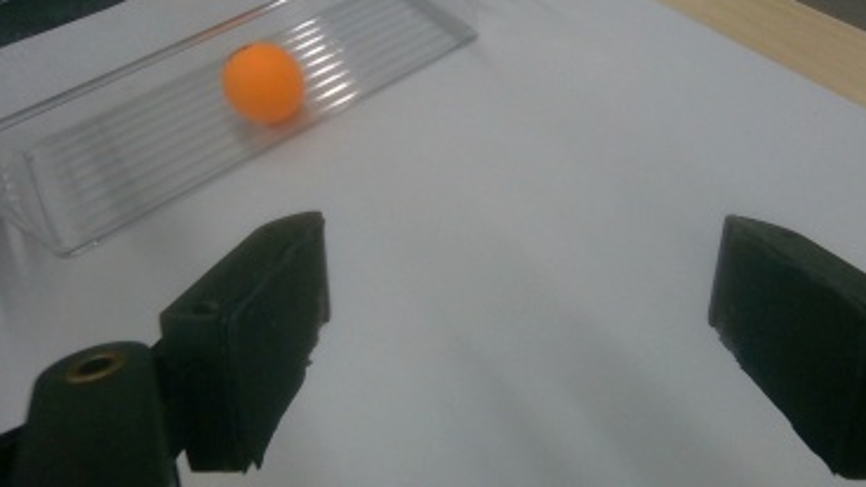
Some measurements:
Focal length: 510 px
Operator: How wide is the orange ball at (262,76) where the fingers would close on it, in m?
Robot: 0.039 m
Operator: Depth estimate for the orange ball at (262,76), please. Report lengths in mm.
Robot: 252 mm
